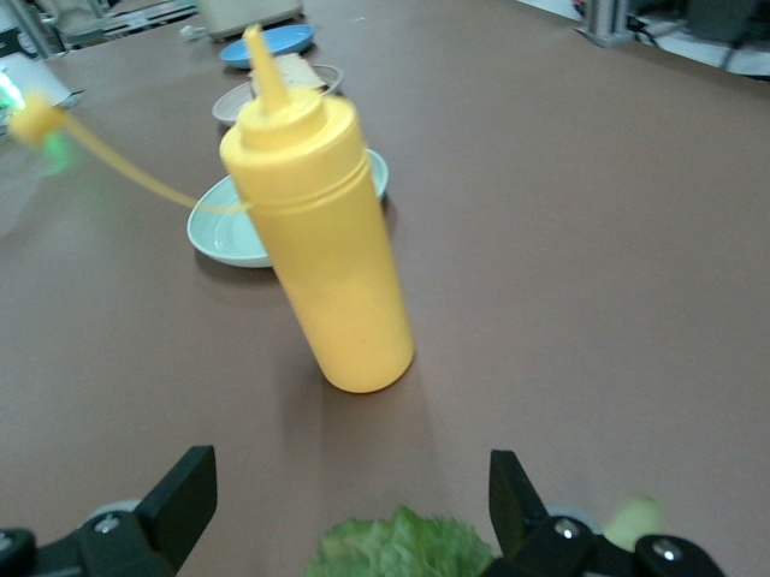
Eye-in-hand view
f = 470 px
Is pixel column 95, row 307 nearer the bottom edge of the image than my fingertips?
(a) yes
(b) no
b
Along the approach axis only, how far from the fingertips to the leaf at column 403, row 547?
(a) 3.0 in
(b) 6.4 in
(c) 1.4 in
c
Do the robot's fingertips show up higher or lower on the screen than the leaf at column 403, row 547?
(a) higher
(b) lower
a
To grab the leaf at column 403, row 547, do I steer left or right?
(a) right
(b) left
a
